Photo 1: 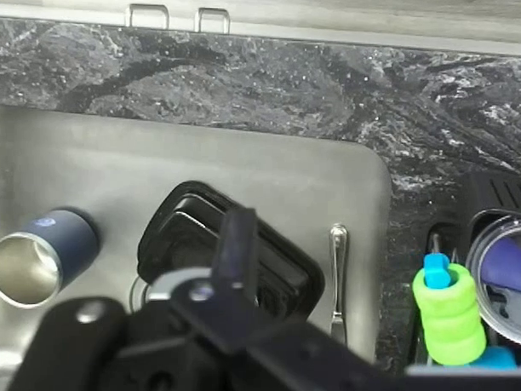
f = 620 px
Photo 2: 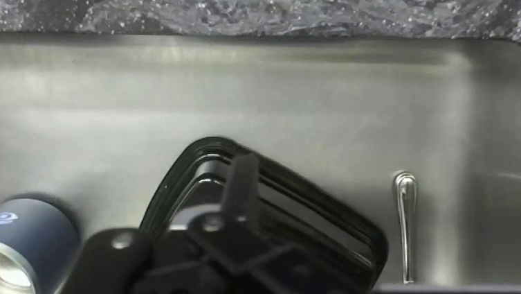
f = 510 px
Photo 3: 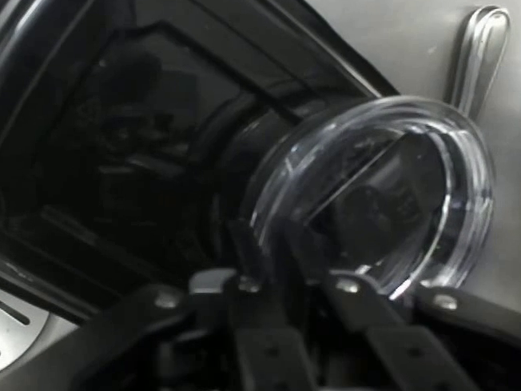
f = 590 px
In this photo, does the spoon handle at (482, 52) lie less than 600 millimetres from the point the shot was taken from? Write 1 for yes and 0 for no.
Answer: 1
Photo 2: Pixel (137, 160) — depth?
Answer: Approximately 472 millimetres.
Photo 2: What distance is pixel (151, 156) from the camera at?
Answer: Approximately 471 millimetres.
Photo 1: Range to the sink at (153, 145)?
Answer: Approximately 761 millimetres.
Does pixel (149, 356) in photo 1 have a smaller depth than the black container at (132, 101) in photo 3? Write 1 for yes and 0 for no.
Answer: 1
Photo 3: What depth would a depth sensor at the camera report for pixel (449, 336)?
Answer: Approximately 122 millimetres.
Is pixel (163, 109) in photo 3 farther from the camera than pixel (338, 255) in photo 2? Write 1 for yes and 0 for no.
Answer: 0
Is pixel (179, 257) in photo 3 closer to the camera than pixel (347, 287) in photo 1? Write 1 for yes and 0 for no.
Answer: 1
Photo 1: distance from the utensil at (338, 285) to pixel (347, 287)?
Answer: Approximately 12 millimetres.
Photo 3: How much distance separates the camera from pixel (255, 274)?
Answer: Approximately 136 millimetres.
